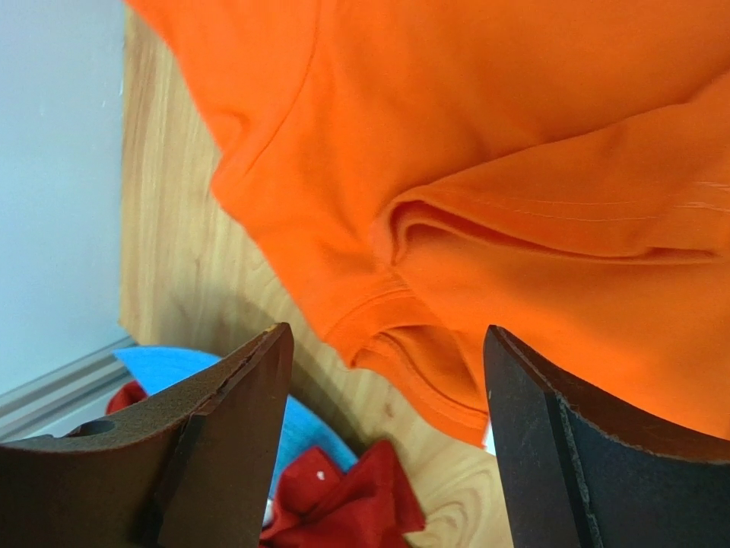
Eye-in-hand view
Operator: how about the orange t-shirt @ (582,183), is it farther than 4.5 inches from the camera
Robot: yes
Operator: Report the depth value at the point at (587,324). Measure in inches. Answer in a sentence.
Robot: The distance between the lens and the point at (587,324) is 7.1 inches.
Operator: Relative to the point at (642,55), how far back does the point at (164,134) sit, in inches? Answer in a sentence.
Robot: Along the optical axis, the point at (164,134) lies beyond the point at (642,55) by 6.9 inches.
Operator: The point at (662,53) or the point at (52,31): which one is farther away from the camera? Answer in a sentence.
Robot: Of the two, the point at (662,53) and the point at (52,31), the farther is the point at (52,31).
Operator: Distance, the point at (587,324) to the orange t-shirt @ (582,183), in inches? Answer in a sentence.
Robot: Measured point to point, the point at (587,324) and the orange t-shirt @ (582,183) are 2.1 inches apart.
